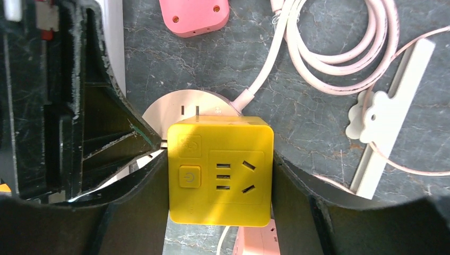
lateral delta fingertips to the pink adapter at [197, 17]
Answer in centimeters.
left 2.1 cm
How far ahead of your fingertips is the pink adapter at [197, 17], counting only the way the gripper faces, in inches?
approx. 4.5 in
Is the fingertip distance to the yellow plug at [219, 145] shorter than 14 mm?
no
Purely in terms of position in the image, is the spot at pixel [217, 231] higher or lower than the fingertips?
lower
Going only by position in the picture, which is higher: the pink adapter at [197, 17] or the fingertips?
the pink adapter at [197, 17]
